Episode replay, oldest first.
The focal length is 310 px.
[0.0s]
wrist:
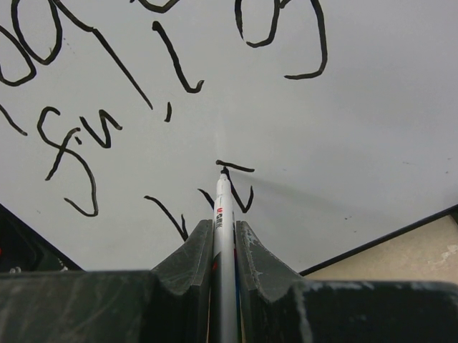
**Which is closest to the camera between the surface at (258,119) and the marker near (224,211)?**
marker near (224,211)

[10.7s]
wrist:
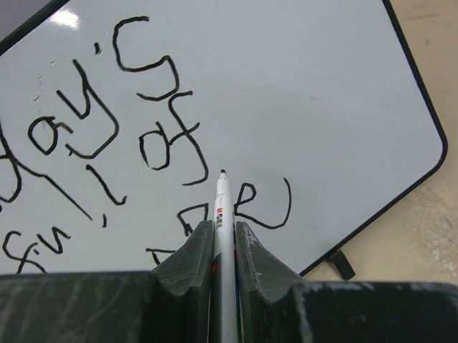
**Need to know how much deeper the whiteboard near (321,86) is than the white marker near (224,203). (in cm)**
8.9

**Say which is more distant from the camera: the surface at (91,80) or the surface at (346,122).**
surface at (346,122)

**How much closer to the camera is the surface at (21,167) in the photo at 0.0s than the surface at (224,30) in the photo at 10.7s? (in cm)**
2.9

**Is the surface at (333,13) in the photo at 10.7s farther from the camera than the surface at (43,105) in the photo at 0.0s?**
Yes.

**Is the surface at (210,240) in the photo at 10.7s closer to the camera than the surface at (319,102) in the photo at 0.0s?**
Yes.

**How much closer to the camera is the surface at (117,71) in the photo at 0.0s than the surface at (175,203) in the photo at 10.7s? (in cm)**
8.6

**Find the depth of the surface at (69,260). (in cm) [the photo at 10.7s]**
24.7

